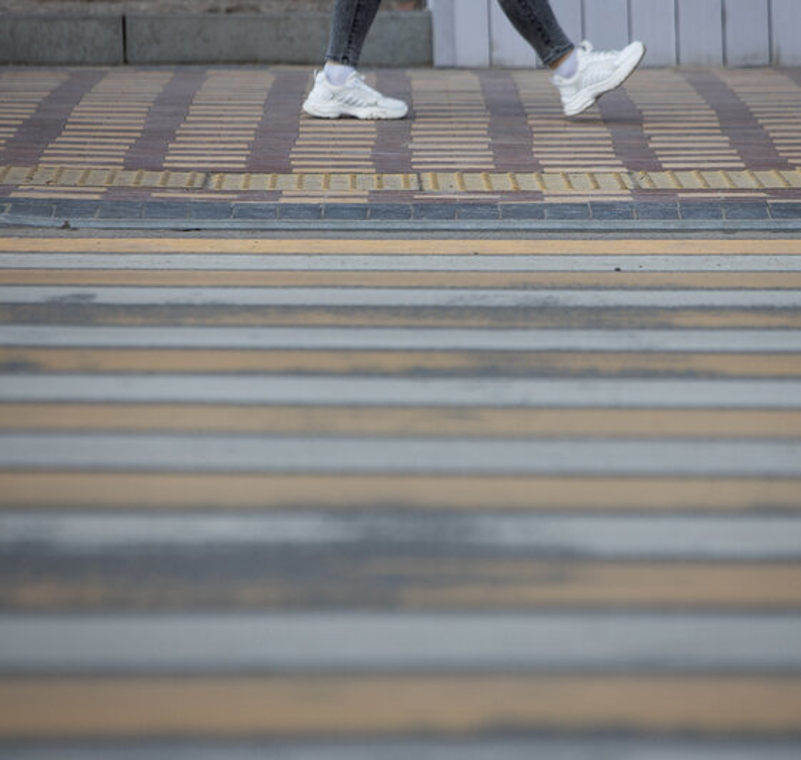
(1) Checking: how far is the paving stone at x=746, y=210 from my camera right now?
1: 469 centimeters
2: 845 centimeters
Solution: 1: 469 centimeters
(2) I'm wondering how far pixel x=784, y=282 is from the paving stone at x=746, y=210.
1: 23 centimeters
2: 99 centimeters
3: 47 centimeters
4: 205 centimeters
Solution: 3: 47 centimeters
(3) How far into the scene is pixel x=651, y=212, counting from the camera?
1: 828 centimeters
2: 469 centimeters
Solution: 2: 469 centimeters
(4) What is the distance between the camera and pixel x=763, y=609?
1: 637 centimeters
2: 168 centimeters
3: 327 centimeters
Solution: 3: 327 centimeters
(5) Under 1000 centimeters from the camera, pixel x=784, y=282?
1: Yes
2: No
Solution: 1: Yes
